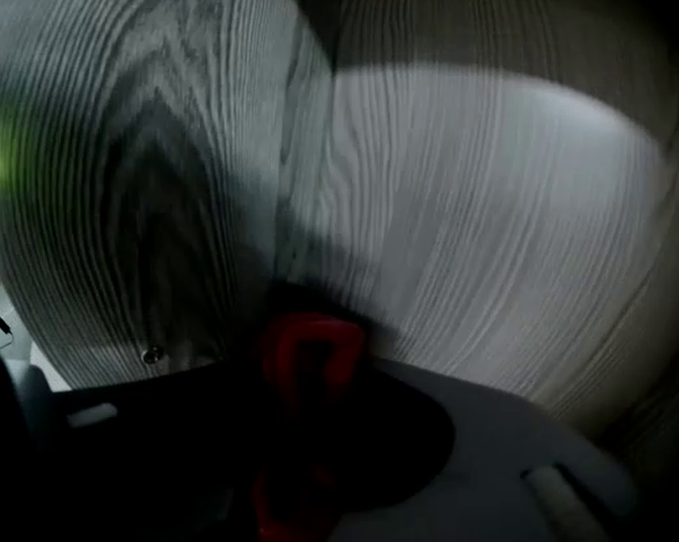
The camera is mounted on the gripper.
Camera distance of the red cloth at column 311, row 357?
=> 9.6 centimeters
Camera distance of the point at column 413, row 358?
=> 11.3 centimeters
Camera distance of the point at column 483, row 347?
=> 9.2 centimeters
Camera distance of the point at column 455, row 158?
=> 7.1 centimeters
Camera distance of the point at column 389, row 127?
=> 7.8 centimeters
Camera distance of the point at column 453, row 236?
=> 8.3 centimeters
